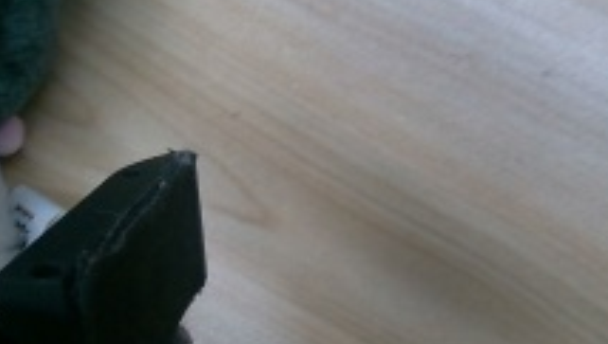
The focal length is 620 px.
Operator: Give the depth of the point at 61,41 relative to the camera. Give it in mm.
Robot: Its depth is about 158 millimeters.
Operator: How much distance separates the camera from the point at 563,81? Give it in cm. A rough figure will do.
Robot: Somewhere near 14 centimeters.
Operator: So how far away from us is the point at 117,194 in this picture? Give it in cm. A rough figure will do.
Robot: The depth is 9 centimeters.
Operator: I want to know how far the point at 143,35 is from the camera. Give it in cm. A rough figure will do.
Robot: It's roughly 16 centimeters from the lens.
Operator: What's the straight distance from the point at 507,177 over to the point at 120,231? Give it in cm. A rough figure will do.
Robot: It's about 10 centimeters.
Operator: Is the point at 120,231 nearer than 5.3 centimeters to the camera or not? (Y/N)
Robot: N
